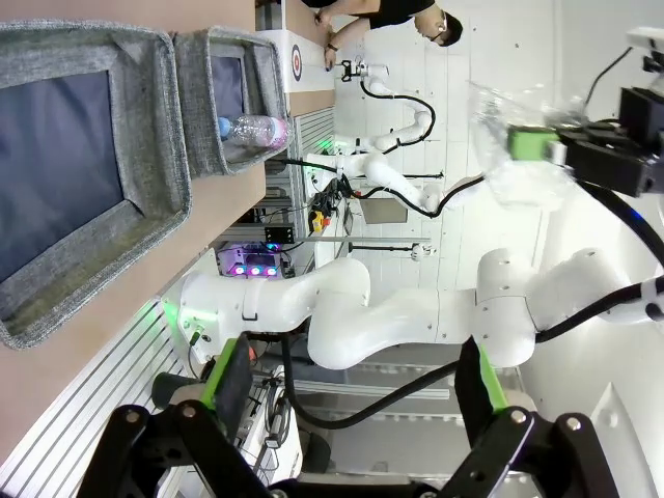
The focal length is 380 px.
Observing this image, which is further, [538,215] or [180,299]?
[538,215]

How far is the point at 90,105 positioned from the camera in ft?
1.173

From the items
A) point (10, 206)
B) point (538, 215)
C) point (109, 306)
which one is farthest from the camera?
point (538, 215)

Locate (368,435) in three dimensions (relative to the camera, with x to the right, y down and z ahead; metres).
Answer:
(0.354, 1.441, 2.814)

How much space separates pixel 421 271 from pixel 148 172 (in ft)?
10.072

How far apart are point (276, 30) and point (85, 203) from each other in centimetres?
119.3

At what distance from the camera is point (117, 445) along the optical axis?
80 mm

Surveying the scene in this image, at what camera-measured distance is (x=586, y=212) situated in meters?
2.221

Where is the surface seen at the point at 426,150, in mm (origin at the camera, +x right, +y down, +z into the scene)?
(840, -878, 2953)

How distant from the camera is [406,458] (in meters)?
2.599

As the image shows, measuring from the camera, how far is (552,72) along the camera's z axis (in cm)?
250.2

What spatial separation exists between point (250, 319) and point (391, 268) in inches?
107.37

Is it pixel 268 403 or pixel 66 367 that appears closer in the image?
pixel 66 367

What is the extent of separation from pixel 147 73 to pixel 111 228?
196mm

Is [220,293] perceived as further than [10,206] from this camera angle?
Yes

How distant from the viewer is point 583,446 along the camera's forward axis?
7.6 centimetres

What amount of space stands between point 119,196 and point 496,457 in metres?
0.477

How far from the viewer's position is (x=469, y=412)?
0.113 m

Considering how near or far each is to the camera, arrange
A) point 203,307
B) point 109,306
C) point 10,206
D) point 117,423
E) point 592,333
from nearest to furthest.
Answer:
point 117,423
point 10,206
point 109,306
point 203,307
point 592,333

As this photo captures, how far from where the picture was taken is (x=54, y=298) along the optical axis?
11.68 inches

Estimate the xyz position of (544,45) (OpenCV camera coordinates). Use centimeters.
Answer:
(184.1, -178.3, 243.5)

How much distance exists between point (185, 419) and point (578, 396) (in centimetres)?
295.2

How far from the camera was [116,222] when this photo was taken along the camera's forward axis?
1.357ft
